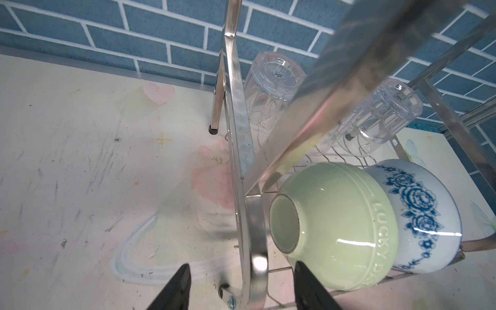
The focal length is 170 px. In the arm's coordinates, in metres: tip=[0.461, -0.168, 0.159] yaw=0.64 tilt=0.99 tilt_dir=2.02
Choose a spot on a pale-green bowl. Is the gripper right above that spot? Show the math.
Pale-green bowl: pixel (333, 220)
Spot straight below the gripper: (206, 270)
Gap right in the image ≈ 0.072 m
Gap up in the image ≈ 0.030 m
Image right, in the arm's axes = (cos(yaw), sin(yaw)) = (cos(0.64), sin(0.64)) = (0.802, 0.597)
Image up, in the arm's axes = (-sin(yaw), cos(yaw)) = (-0.597, 0.802)
Move = gap right * image right + gap up * image up = 0.072 * (0.802, 0.597) + 0.030 * (-0.597, 0.802) = (0.040, 0.067) m
Goal = tip + move = (0.461, -0.168) + (0.040, 0.067) = (0.501, -0.101) m
Length of the move = sqrt(0.040^2 + 0.067^2) = 0.078 m
Lined up (within 0.02 m)? 0.078 >= 0.02, so no
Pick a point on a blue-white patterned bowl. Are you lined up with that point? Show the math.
Blue-white patterned bowl: pixel (426, 211)
Spot straight below the gripper: (206, 270)
Gap right in the image ≈ 0.168 m
Gap up in the image ≈ 0.042 m
Image right, in the arm's axes = (cos(yaw), sin(yaw)) = (cos(0.64), sin(0.64)) = (0.802, 0.597)
Image up, in the arm's axes = (-sin(yaw), cos(yaw)) = (-0.597, 0.802)
Move = gap right * image right + gap up * image up = 0.168 * (0.802, 0.597) + 0.042 * (-0.597, 0.802) = (0.110, 0.134) m
Goal = tip + move = (0.461, -0.168) + (0.110, 0.134) = (0.571, -0.034) m
Length of the move = sqrt(0.110^2 + 0.134^2) = 0.173 m
Lined up (within 0.02 m)? 0.173 >= 0.02, so no
